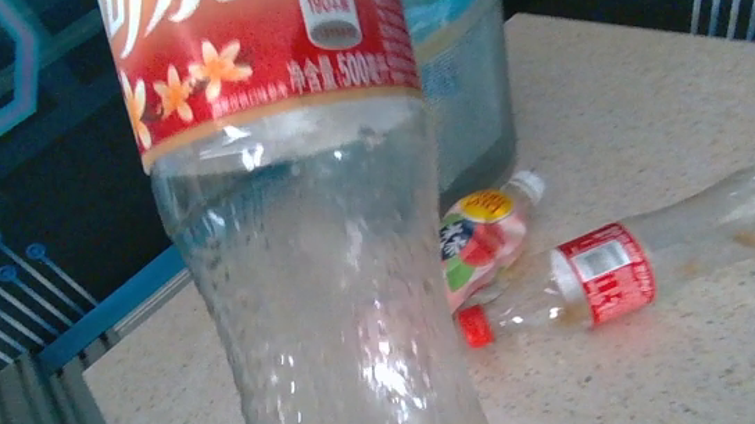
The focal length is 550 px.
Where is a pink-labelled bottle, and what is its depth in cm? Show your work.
Location: (611, 272)
Edge pixels: (623, 221), (654, 299)
Apparent span = √((654 - 623)² + (299 - 221)²) = 84 px
Actual span ≈ 5.7 cm
Depth = focal length × actual span / apparent span = 550 × 5.7 / 84 = 37.3 cm
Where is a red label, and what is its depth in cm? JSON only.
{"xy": [222, 38], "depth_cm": 9.2}
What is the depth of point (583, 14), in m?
0.656
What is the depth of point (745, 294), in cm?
37.4
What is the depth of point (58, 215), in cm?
58.4
